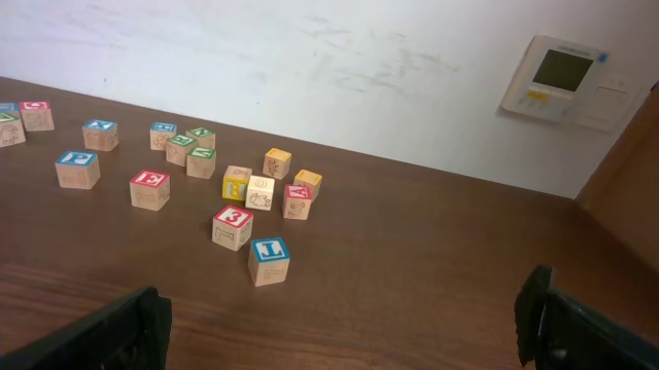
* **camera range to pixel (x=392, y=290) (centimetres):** 34.5
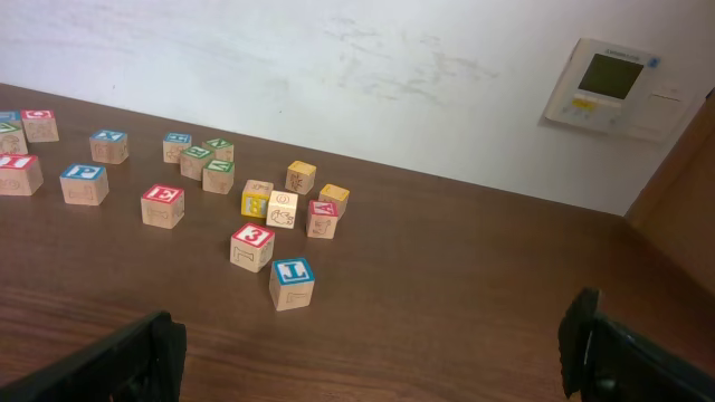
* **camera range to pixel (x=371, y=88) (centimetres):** 56.9
